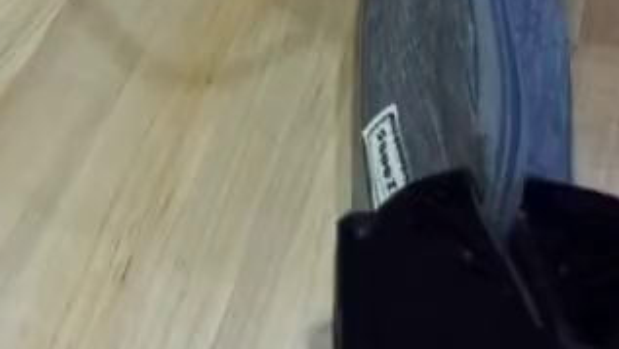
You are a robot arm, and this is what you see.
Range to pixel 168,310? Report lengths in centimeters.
26.0
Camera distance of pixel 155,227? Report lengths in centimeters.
27.4
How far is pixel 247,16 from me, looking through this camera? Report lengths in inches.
12.6
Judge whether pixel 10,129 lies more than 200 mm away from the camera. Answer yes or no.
Yes.
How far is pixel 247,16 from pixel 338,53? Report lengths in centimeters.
4.6
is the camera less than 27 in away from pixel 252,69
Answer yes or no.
Yes.
